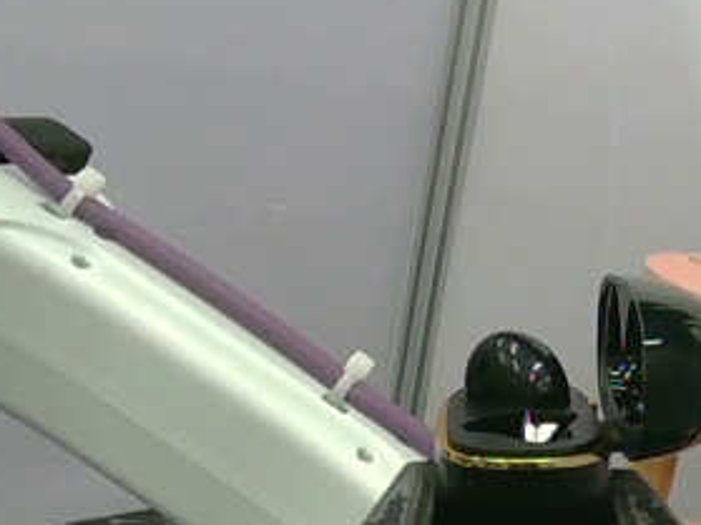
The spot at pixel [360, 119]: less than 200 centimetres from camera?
yes
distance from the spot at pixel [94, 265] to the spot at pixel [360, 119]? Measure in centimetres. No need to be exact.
approx. 75 centimetres
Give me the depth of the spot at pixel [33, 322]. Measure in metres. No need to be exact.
approx. 0.28 metres
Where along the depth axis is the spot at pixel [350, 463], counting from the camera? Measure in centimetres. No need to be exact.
approx. 26 centimetres
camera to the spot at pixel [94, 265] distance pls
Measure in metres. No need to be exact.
approx. 0.28 metres
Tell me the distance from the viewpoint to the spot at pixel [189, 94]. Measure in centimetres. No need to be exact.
approx. 90 centimetres
